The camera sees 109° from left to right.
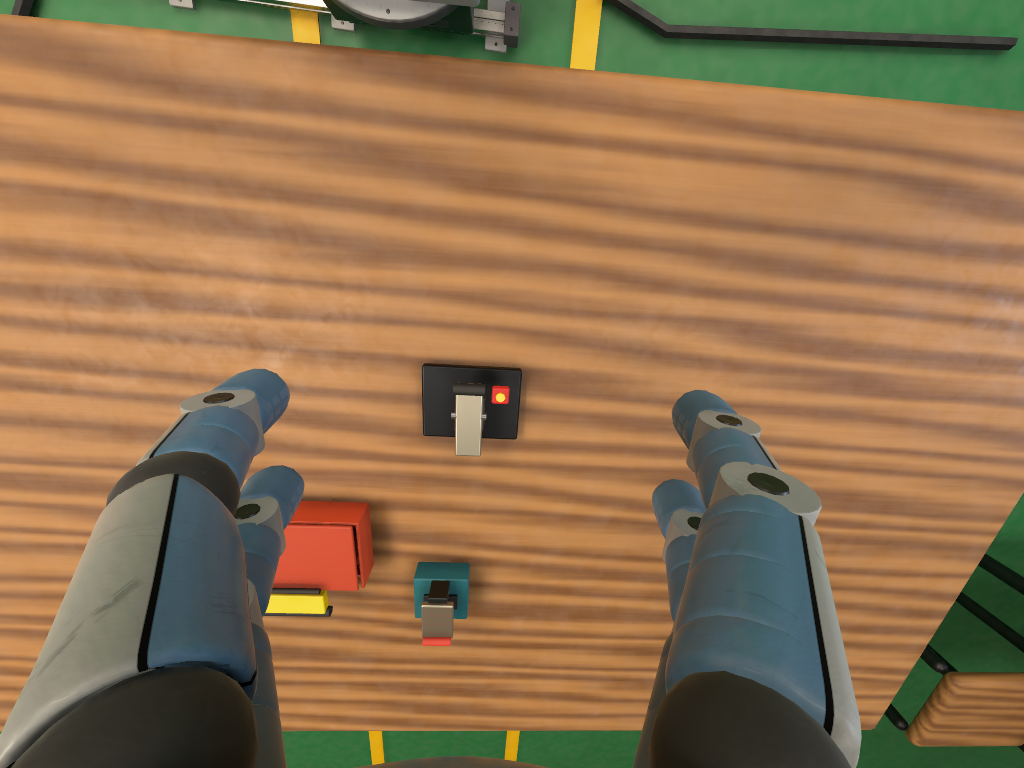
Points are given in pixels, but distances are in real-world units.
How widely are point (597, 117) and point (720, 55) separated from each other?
1.014m

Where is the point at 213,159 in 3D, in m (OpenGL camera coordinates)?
(-0.347, 0.261, -0.426)

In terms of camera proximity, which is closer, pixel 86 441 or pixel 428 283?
pixel 428 283

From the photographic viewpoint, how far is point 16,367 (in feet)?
1.639

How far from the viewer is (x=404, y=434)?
55.3 cm

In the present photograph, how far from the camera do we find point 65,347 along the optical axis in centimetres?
49.3

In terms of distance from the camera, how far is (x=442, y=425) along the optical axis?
1.751ft

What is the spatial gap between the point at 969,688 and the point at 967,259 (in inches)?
70.32

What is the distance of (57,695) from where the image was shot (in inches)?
1.32

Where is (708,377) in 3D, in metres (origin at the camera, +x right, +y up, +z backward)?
(0.289, 0.010, -0.539)

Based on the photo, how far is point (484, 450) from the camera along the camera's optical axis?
56.7cm

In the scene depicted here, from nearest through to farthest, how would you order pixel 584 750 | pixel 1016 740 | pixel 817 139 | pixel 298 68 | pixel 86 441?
pixel 298 68 < pixel 817 139 < pixel 86 441 < pixel 1016 740 < pixel 584 750

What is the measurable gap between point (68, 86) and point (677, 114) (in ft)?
2.215

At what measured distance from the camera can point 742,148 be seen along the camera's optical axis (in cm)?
44.0

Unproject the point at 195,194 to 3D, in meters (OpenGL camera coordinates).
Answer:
(-0.377, 0.226, -0.437)

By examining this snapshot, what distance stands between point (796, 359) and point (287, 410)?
74.5cm

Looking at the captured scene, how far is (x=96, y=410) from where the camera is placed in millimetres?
524

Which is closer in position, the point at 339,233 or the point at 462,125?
the point at 462,125

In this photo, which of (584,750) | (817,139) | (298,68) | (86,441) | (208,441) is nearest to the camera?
(208,441)

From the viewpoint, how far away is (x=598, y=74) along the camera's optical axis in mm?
412

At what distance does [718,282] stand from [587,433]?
0.276m

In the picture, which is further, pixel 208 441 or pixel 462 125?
pixel 462 125

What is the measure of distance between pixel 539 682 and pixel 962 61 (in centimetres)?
202.6
